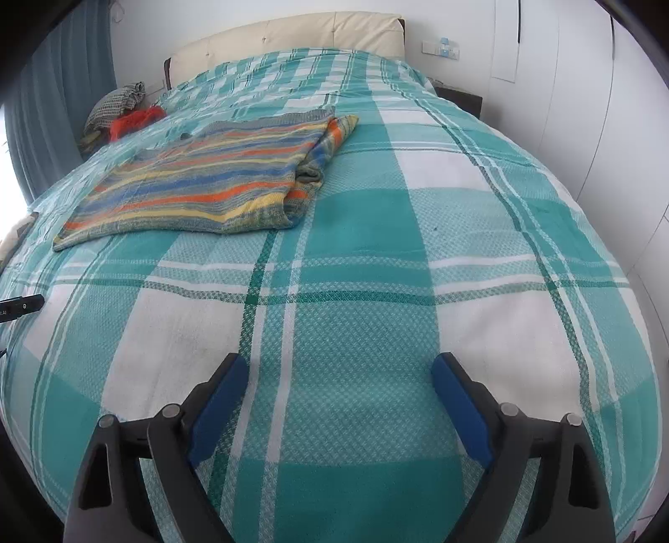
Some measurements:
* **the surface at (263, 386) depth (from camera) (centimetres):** 9.4
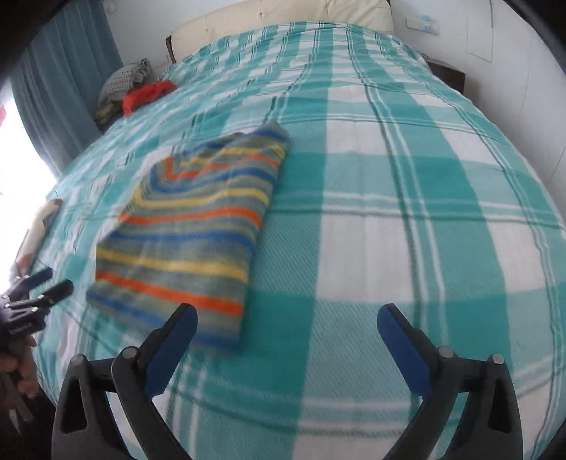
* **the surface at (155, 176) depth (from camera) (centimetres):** 25.5
